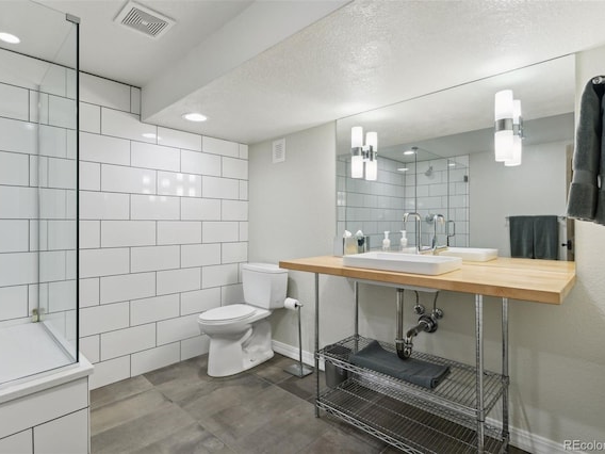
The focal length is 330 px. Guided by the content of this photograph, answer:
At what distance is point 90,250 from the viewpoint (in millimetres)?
2201

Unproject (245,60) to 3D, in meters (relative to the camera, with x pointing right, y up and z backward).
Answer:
(-0.28, 0.82, -1.59)

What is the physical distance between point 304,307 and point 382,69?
1.86 metres

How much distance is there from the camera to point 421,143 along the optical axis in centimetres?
214

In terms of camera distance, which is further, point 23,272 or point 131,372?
point 131,372

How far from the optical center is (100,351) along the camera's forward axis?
88.3 inches

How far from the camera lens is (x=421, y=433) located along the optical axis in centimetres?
183

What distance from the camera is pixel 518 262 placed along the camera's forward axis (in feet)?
5.74

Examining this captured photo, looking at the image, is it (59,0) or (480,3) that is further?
(59,0)

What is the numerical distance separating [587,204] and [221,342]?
7.42ft

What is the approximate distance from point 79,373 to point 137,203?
144cm

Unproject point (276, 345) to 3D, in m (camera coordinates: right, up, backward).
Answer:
(-0.24, -1.07, -2.93)

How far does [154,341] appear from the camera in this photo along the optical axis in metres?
2.53

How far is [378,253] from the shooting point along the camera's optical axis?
2.22m

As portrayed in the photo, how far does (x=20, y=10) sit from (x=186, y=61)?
79 centimetres

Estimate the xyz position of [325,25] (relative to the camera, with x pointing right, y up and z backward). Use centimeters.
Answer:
(9, 81, -131)

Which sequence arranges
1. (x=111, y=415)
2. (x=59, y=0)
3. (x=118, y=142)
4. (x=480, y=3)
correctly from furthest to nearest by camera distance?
(x=118, y=142) > (x=111, y=415) > (x=59, y=0) > (x=480, y=3)

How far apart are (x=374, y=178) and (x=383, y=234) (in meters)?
0.41

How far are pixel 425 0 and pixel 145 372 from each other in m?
2.84

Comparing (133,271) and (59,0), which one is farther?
(133,271)

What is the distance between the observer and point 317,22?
1.29 metres

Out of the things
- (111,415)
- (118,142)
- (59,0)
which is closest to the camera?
(59,0)

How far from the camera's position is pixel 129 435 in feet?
5.74
